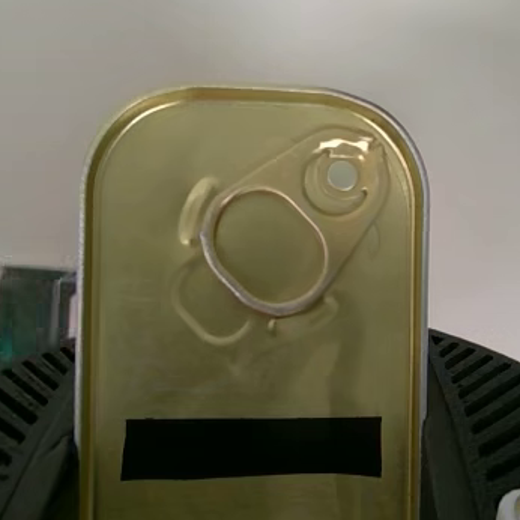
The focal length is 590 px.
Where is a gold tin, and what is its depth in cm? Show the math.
Location: (251, 356)
Edge pixels: (78, 374), (424, 379)
Size in the image = √((424 − 78)² + (379 − 374)²) = 346 px
Actual size ≈ 5.5 cm
Distance from the camera = focal length × actual size / size in the image = 590 × 5.5 / 346 = 9.4 cm
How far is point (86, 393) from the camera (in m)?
0.090
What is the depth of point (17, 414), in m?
0.094
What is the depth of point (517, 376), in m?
0.099
